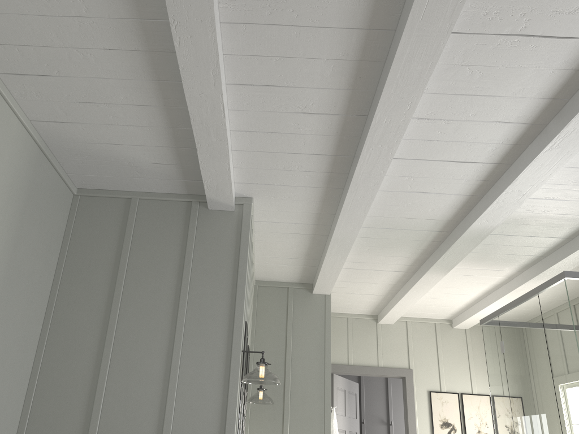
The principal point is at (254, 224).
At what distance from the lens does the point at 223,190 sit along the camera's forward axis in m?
3.00

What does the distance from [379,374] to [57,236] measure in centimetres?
387

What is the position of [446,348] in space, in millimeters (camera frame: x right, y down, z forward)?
(2165, 1392, 5627)

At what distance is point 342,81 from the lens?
2203mm

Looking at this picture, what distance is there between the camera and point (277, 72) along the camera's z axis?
7.13ft

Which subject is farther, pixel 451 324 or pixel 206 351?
pixel 451 324

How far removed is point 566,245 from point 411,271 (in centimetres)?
118

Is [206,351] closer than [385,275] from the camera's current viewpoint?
Yes

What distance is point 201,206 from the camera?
10.7 ft

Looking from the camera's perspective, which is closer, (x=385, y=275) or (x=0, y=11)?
(x=0, y=11)

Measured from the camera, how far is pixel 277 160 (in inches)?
112

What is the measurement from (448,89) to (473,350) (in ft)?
14.0

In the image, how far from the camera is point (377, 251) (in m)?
4.00

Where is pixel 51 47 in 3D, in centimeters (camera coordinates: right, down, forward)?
(-86, -75, 212)

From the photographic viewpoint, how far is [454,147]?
2.61 metres

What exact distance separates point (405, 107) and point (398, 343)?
13.3 ft

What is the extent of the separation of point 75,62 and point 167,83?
0.40 m

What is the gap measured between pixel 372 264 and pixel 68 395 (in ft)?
8.53

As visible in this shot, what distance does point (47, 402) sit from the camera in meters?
2.78

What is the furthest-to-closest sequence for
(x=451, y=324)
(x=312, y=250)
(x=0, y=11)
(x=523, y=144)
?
(x=451, y=324) → (x=312, y=250) → (x=523, y=144) → (x=0, y=11)

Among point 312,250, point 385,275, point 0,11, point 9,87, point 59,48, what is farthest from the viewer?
point 385,275

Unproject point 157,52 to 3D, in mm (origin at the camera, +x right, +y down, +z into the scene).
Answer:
(-409, -729, 2110)

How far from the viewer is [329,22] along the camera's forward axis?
1.90 metres
